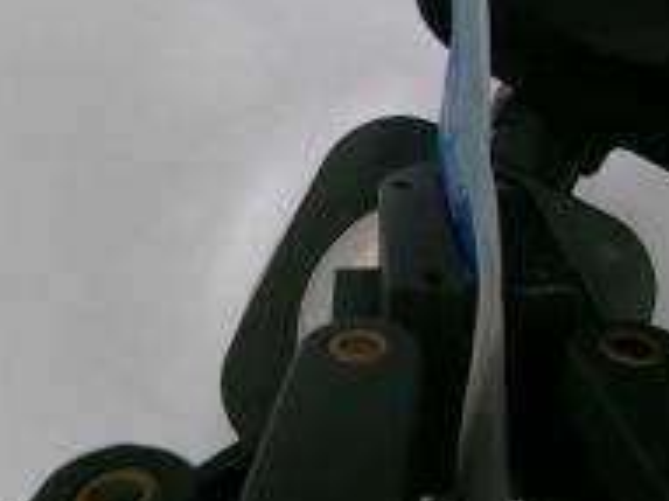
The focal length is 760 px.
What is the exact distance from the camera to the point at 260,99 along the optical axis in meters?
0.224

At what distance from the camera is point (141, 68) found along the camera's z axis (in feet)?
0.730

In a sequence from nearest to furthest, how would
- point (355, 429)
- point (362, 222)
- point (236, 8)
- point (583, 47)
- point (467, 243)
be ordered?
point (355, 429), point (467, 243), point (583, 47), point (362, 222), point (236, 8)

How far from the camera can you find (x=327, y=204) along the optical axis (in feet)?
0.474

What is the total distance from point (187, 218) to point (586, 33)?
14.1cm

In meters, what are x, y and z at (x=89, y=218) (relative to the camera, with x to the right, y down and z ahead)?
(-0.071, -0.009, 0.226)

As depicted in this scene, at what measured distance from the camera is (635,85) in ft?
0.397

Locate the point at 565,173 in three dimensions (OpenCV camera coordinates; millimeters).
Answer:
(45, -15, 147)

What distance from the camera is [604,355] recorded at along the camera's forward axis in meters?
0.074

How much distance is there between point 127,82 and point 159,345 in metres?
0.078

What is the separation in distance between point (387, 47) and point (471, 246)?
0.146 metres

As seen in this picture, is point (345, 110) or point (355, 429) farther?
point (345, 110)

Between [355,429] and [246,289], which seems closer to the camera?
[355,429]

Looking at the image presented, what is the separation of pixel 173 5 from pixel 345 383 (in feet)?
0.583

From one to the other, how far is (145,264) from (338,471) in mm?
176

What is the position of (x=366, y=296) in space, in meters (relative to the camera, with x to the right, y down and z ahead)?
(0.004, 0.006, 0.096)

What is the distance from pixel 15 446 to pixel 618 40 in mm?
203

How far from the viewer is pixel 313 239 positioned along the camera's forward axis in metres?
0.146

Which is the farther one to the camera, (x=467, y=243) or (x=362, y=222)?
(x=362, y=222)

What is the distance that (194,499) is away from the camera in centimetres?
6.3

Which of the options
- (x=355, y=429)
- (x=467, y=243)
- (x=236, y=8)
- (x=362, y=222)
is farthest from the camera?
(x=236, y=8)

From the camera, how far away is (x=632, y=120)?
0.132 meters

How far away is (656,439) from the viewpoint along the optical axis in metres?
0.063
